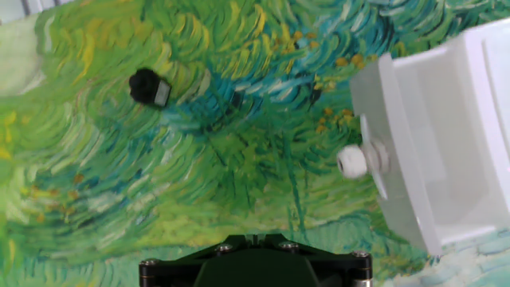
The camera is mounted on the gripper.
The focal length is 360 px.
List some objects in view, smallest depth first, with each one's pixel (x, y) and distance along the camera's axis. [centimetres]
white plastic box: [441, 115]; 34.1 cm
black plastic knob: [147, 88]; 37.1 cm

